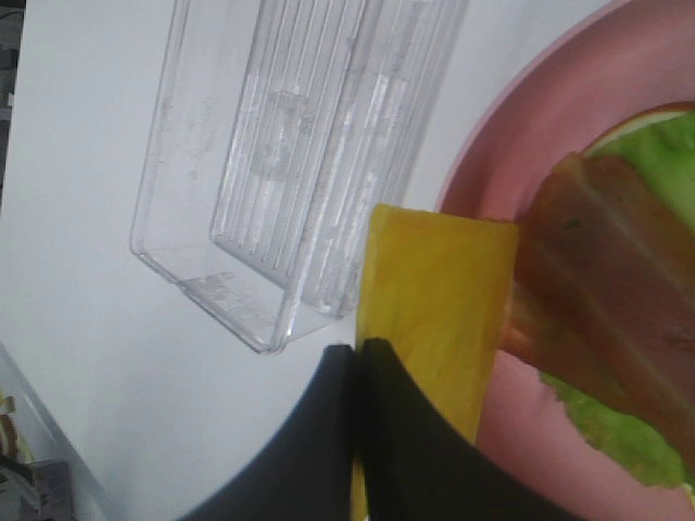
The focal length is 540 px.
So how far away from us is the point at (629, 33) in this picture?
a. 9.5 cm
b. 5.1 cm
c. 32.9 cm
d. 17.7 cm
d. 17.7 cm
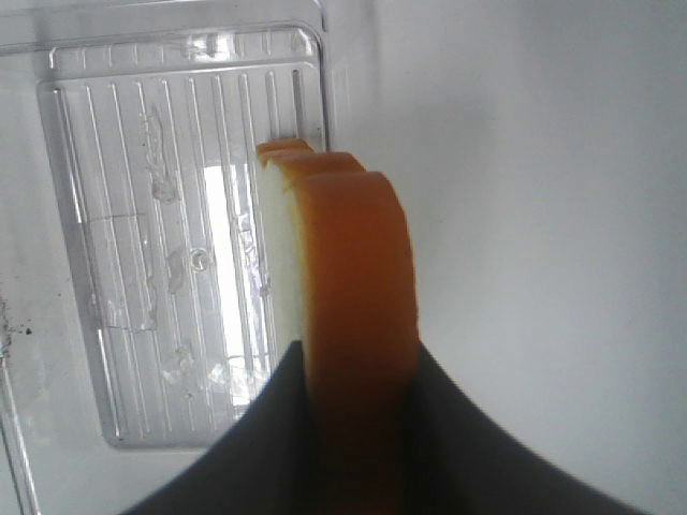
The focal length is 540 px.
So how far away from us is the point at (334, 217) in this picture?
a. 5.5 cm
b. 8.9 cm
b. 8.9 cm
